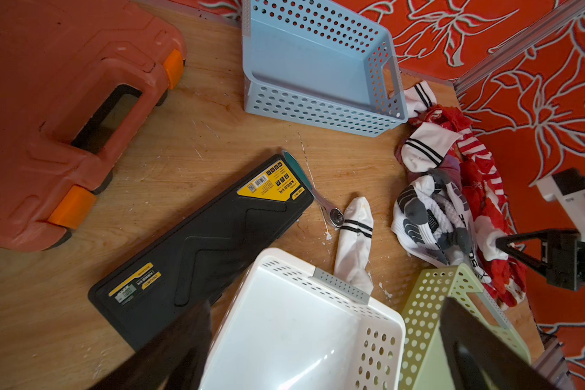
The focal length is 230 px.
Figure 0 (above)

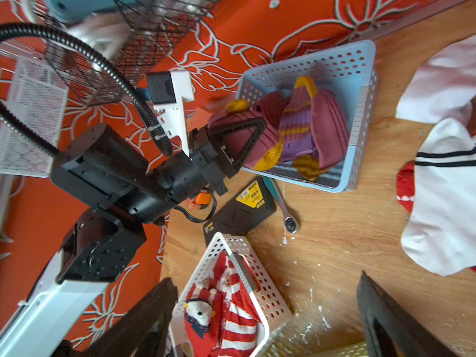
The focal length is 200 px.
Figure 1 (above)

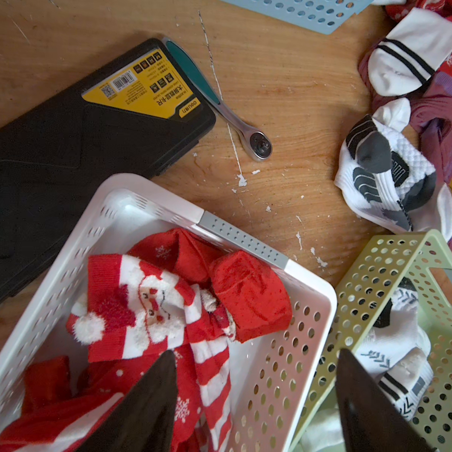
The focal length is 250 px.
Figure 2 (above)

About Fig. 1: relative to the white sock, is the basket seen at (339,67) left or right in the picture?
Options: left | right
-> left
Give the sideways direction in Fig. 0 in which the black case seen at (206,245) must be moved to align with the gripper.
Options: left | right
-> right
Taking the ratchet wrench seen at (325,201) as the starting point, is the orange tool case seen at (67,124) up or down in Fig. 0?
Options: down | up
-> up
